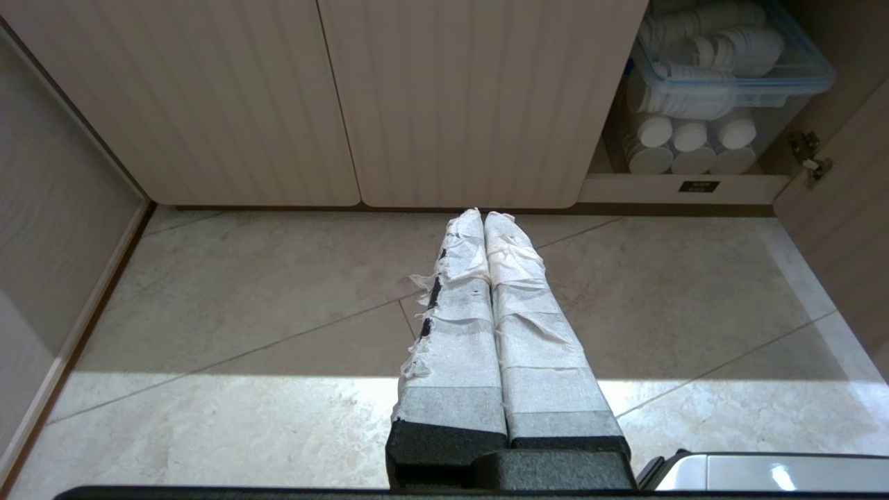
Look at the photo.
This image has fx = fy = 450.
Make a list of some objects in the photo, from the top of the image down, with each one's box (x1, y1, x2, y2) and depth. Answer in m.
- beige wooden cabinet: [0, 0, 359, 206]; 0.693 m
- beige wooden cabinet: [319, 0, 647, 208]; 0.696 m
- clear plastic storage container: [619, 0, 836, 156]; 0.830 m
- beige wooden cabinet: [774, 0, 889, 379]; 0.757 m
- beige wooden cabinet: [0, 37, 147, 483]; 0.758 m

